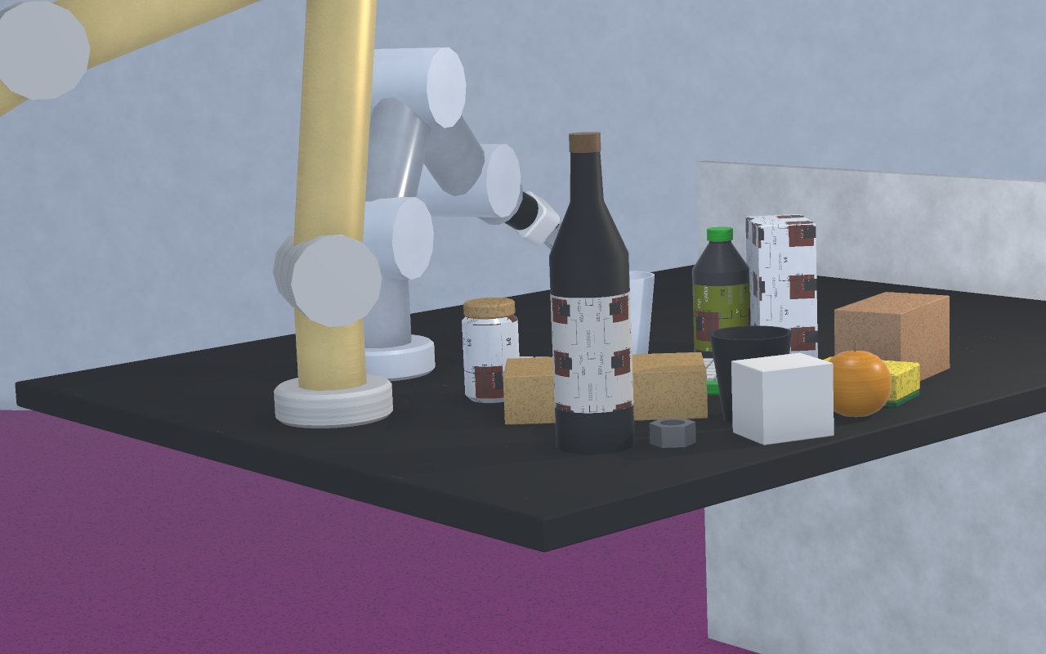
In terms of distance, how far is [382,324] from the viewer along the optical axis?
2.374 metres

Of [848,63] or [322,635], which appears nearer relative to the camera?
[322,635]

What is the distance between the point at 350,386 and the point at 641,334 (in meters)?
0.399

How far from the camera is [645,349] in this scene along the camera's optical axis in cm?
240.3

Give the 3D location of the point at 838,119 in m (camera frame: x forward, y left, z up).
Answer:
(4.693, -0.712, 0.468)

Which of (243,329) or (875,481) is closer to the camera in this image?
(875,481)

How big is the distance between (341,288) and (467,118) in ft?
9.253

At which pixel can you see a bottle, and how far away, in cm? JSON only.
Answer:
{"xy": [591, 315], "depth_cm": 194.7}

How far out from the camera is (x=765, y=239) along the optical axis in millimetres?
2319

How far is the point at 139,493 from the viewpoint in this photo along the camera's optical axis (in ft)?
14.429

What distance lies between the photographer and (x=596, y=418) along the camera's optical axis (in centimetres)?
196.3

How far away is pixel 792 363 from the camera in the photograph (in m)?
1.997

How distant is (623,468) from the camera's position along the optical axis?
6.260 feet

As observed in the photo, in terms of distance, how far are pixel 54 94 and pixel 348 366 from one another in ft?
1.342

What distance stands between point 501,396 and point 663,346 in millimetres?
356

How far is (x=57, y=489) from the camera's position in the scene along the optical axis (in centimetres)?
446.3

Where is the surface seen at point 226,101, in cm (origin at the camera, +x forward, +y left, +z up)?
(503.8, 71.9, 54.6)

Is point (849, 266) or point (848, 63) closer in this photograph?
point (849, 266)
